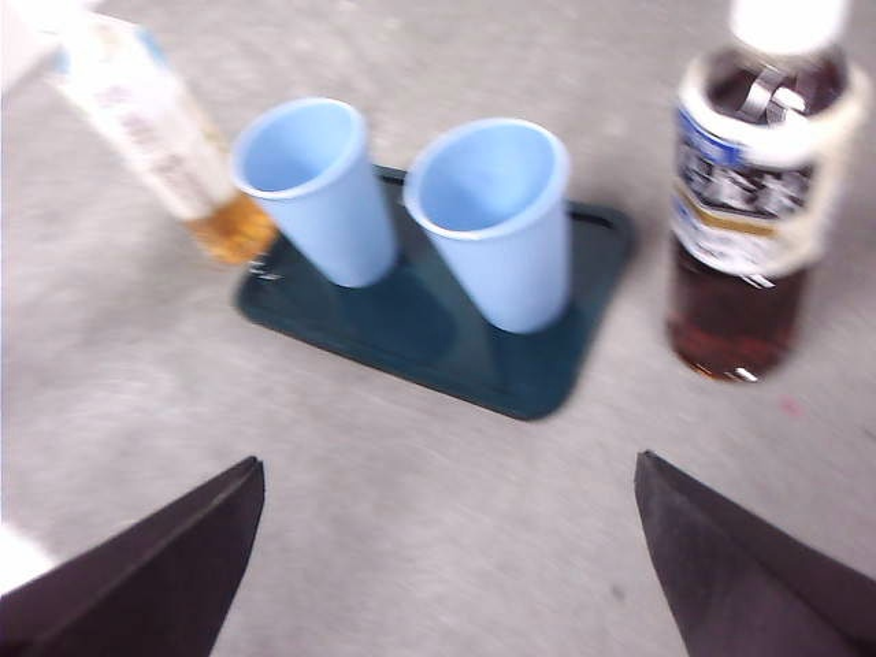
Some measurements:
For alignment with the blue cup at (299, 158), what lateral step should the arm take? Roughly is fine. My estimate is 10 centimetres to the left.
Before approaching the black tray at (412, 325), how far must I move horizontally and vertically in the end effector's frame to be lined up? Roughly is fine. The alignment correction needed for the black tray at (412, 325) in the end effector's frame is 2 centimetres to the left and 8 centimetres down.
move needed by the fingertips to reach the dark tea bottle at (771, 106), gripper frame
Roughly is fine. You'd move 11 centimetres to the right, 7 centimetres up and 11 centimetres forward.
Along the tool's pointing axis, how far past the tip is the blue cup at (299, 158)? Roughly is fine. I'd say 32 centimetres.
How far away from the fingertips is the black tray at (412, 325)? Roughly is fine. approx 29 centimetres
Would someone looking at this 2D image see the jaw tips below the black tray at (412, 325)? Yes.
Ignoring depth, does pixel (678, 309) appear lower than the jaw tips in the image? No.
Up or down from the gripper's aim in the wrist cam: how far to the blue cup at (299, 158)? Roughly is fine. Shift 3 centimetres up to line up.
